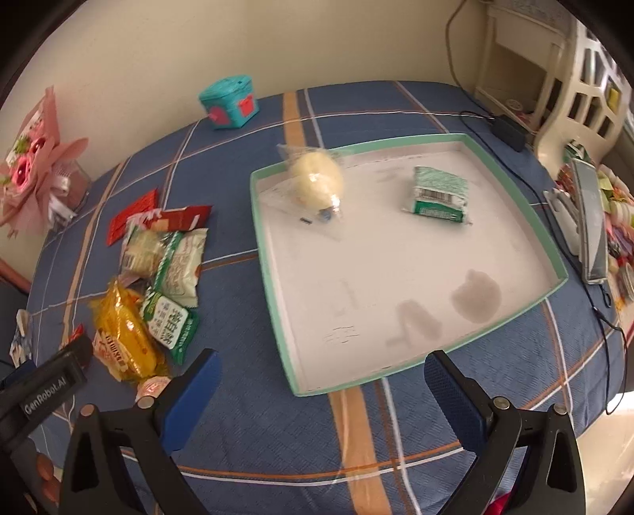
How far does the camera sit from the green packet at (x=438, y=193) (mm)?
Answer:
Maybe 206 millimeters.
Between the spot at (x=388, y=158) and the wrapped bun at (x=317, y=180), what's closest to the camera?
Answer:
The closer one is the wrapped bun at (x=317, y=180).
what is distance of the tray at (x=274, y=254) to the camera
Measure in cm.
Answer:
23.0 centimeters or so.
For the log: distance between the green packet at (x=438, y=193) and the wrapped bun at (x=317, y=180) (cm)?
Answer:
Close to 11.6 centimeters.
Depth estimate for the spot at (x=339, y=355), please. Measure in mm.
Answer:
It's 187 millimeters away.
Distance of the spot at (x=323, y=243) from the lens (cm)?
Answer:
About 22.9 centimeters.
